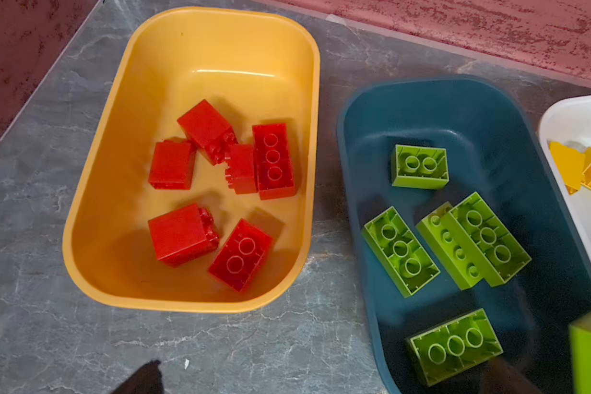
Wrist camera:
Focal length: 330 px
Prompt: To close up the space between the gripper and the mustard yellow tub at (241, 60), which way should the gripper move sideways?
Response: Left

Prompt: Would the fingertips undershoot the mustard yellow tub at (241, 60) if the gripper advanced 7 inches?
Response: Yes

